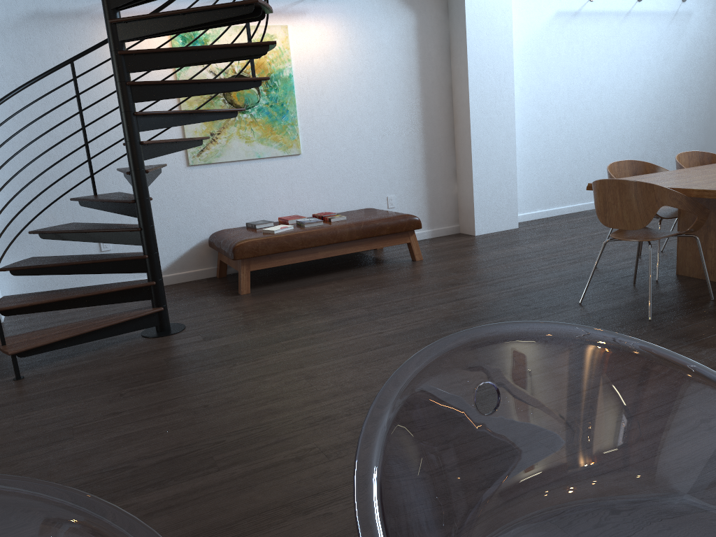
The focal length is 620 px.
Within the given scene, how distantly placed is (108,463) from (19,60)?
3.82m

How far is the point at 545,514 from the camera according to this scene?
73cm

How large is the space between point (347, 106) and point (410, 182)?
107cm

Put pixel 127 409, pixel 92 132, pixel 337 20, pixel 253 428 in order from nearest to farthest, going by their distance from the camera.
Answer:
1. pixel 253 428
2. pixel 127 409
3. pixel 92 132
4. pixel 337 20

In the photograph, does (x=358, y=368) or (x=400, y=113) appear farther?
(x=400, y=113)

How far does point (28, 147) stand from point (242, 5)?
2.53 metres

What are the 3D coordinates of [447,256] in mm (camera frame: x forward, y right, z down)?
(5926, 852, -117)

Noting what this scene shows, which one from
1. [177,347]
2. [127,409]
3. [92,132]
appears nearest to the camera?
[127,409]

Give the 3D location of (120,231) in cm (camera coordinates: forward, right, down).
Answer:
(423, -162, -25)

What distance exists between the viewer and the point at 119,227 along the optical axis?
4.24 m

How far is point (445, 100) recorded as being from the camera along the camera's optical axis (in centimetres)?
672

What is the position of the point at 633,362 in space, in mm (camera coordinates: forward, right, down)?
(760, 338, 115)

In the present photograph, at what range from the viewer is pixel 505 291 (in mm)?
4558

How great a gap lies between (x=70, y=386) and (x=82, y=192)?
239 centimetres

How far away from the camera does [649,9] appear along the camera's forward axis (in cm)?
781

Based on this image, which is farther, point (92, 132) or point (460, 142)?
point (460, 142)

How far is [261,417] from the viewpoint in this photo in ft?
9.40

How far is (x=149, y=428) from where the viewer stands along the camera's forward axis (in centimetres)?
285

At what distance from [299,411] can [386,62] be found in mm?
4469

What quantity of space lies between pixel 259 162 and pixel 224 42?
43.9 inches

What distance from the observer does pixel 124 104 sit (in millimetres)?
3957

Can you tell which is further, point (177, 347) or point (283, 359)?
point (177, 347)

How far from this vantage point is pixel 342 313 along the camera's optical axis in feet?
14.4
